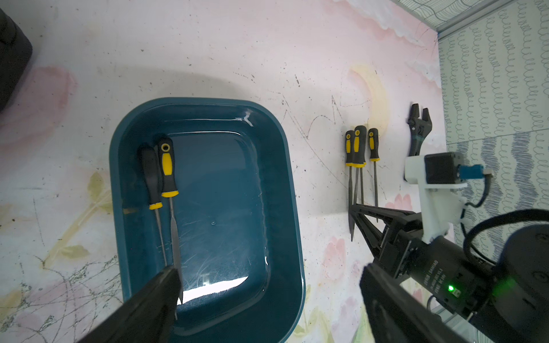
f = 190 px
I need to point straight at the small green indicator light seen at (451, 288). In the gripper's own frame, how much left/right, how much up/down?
Right by 17.8 centimeters, then down by 9.8 centimeters.
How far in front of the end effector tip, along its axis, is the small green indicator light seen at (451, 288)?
5.6 centimeters.
